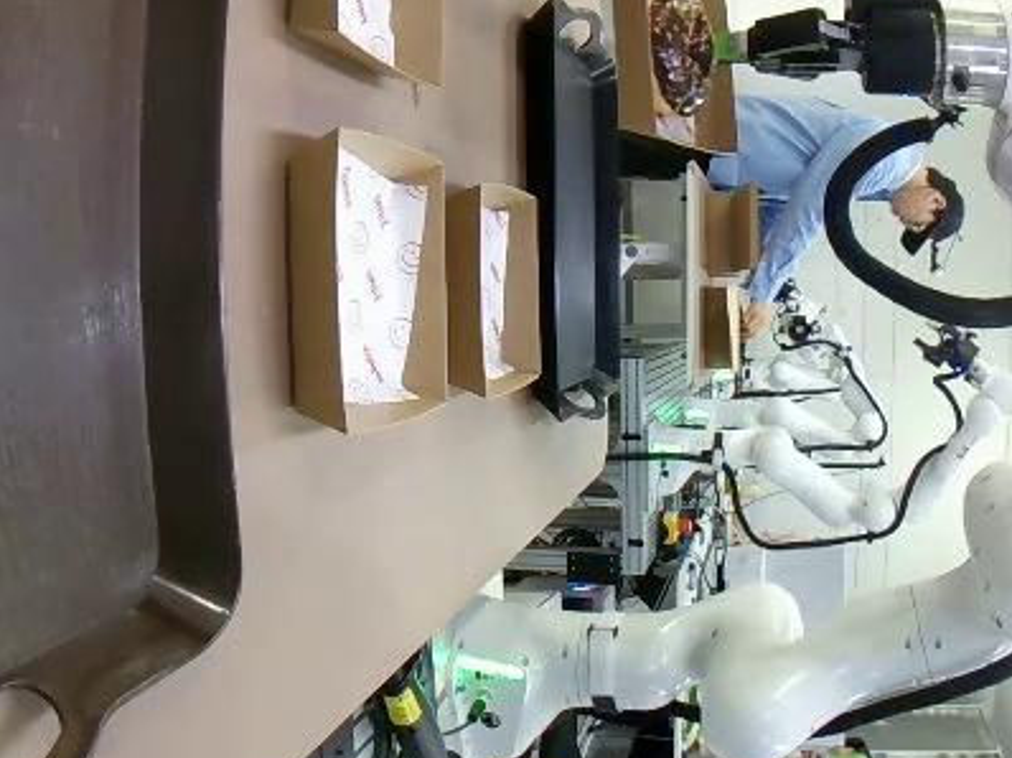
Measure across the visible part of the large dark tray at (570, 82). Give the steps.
Actual span ≈ 41.2 cm
Opposite edges: (566, 5), (583, 415)
Span in pixels = √((583 − 566)² + (415 − 5)²) = 410 px
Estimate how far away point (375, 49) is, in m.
0.478
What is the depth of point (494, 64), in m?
0.704
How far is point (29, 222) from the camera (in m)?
0.248
